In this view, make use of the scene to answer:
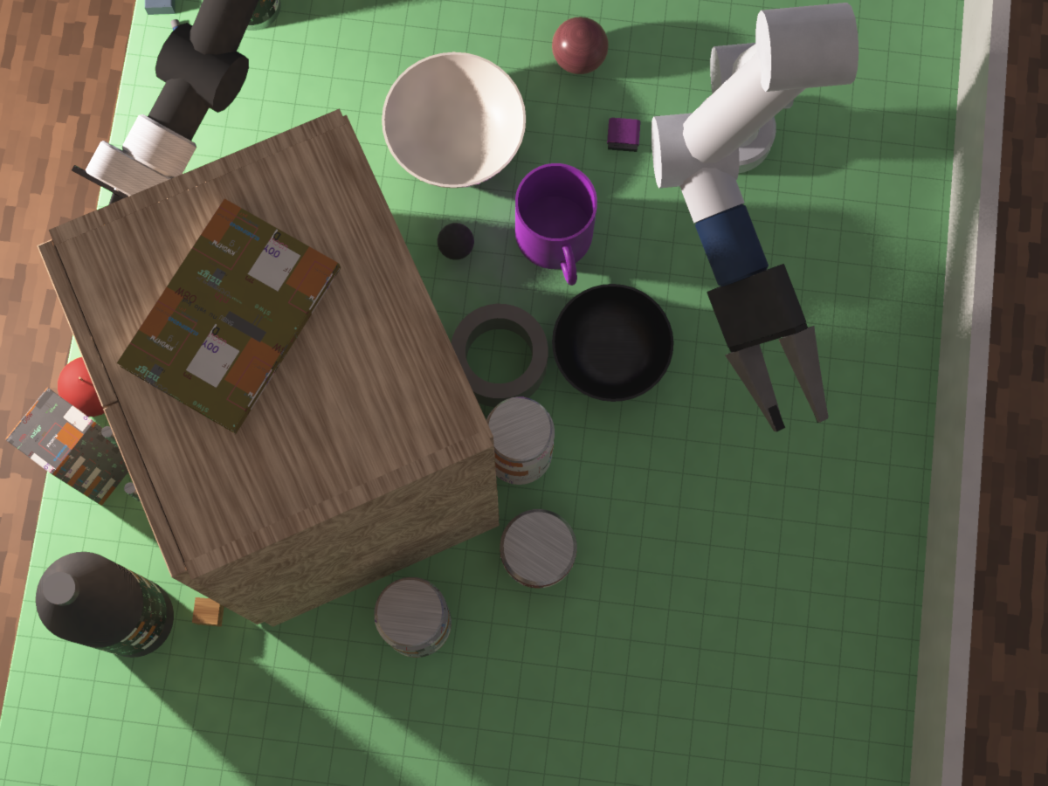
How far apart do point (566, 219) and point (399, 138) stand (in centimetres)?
21.7

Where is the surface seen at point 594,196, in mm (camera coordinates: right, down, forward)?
(78, -218, 1844)

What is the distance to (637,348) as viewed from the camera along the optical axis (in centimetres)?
191.1

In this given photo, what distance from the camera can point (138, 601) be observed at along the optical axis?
167.3cm

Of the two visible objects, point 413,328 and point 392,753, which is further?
point 392,753

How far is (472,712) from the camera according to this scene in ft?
5.983

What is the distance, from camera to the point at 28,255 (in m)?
2.634

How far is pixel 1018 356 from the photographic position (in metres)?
2.605

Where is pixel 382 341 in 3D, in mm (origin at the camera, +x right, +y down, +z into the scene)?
(-122, -44, 1426)

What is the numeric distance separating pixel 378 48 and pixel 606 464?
1.882ft

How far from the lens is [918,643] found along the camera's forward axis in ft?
6.045

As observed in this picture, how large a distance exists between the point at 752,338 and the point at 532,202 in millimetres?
367

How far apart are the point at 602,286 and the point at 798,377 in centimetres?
30.5

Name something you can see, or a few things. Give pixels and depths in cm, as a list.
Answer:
- ball [455,241]: 189.9 cm
- bowl [612,342]: 191.2 cm

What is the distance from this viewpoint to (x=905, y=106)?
6.504 feet

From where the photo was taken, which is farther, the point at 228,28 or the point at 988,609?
the point at 988,609

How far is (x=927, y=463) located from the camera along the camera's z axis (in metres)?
1.887

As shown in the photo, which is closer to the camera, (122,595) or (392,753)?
(122,595)
